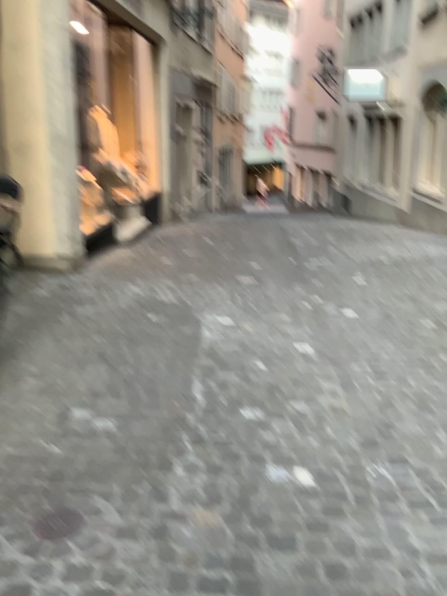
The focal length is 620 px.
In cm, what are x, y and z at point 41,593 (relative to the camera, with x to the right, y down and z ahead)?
(-55, 89, 189)

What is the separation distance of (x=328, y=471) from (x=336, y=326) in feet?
6.81

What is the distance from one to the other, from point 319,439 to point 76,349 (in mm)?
1725

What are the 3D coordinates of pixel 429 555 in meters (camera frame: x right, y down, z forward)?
(0.70, 0.87, 2.12)

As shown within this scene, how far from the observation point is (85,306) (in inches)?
189

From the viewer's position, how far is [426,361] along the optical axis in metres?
3.88

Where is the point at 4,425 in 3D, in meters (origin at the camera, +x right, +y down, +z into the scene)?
(-1.02, 0.59, 2.89)

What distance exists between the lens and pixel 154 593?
190 centimetres

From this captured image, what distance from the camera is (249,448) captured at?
277 centimetres

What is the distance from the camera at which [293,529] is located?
2.23m

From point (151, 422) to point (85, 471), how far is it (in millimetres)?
497

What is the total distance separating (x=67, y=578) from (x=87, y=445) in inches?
32.3

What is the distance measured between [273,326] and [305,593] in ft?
8.95

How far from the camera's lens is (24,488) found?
2.41 m

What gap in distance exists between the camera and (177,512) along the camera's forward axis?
229cm

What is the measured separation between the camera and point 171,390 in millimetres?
3342

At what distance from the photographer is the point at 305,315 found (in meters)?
4.88
